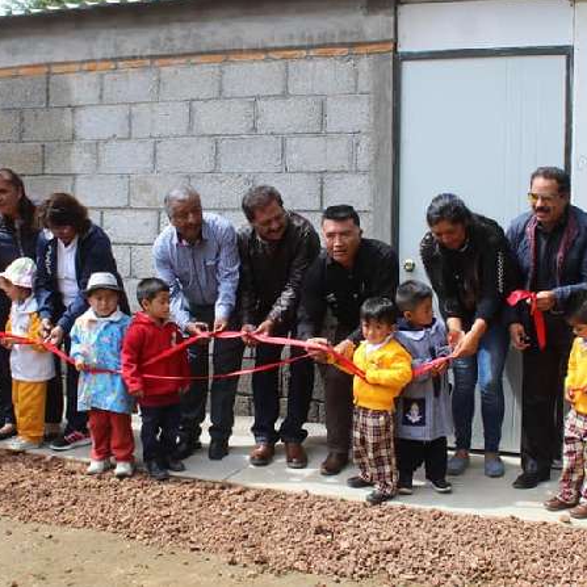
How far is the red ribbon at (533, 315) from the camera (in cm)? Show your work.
Edges: (510, 292), (546, 345)
True size ≈ 35.7 cm
Size in the image = √((546 - 510)² + (345 - 292)²) = 64 px
Focal length ≈ 900 px
Depth = focal length × true size / size in the image = 900 × 35.7 / 64 = 502.0 cm
